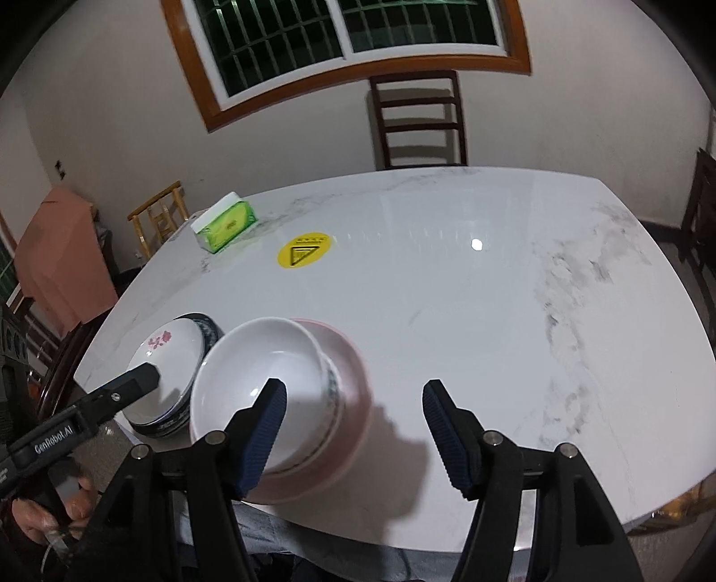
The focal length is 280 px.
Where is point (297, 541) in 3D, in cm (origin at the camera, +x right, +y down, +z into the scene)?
(-5.4, 22.3, 19.0)

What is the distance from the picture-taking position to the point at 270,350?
21.2 cm

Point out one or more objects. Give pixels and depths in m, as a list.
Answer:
- stacked bowls (246, 365): 0.211 m
- table (447, 304): 0.305 m

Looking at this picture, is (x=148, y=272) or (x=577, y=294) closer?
(x=577, y=294)

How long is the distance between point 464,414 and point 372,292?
0.877 ft

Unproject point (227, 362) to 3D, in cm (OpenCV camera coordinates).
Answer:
(-10.2, 4.3, 20.4)

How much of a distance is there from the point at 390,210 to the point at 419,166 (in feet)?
2.491

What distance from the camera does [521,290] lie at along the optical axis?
289 mm

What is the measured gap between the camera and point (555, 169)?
907 mm

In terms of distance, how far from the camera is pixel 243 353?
209 mm

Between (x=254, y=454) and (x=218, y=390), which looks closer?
(x=254, y=454)

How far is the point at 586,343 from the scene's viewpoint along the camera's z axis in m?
0.218

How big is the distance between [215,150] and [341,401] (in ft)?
4.899

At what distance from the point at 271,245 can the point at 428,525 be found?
1.610ft

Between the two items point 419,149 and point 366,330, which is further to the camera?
point 419,149

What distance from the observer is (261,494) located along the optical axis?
0.132 m

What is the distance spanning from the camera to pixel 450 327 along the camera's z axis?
0.283 meters

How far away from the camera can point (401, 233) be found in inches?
16.54
